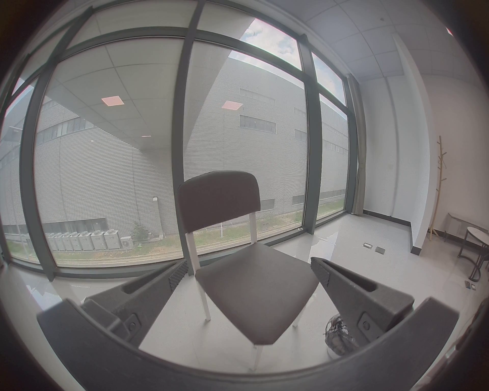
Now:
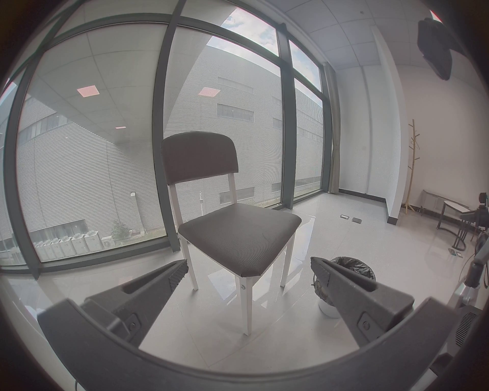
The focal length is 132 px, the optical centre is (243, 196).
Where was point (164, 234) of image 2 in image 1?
[181, 255]
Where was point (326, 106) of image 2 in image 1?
[351, 121]
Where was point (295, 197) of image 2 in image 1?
[317, 220]
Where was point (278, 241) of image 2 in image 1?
[295, 308]
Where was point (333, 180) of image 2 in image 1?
[357, 201]
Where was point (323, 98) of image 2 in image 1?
[348, 113]
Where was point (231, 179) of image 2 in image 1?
[252, 216]
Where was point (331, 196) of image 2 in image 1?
[355, 218]
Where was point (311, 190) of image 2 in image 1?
[335, 210]
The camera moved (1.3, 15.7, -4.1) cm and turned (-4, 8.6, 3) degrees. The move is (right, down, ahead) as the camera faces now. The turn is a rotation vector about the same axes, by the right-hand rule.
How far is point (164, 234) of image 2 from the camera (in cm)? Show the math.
In image 1: (181, 255)
Lens distortion: too large to triangulate
Depth ≈ 94.7 cm
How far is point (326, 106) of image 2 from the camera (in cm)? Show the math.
In image 1: (351, 121)
Lens distortion: too large to triangulate
Depth ≈ 213.5 cm
